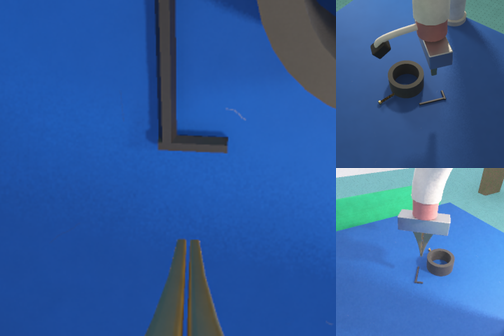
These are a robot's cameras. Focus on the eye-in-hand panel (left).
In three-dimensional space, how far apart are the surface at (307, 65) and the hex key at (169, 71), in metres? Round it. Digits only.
0.07
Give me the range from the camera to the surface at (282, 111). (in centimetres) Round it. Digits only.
25
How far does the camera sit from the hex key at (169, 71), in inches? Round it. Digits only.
9
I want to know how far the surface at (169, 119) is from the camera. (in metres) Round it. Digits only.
0.25
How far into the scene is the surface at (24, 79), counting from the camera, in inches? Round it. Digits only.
10
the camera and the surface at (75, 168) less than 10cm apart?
no
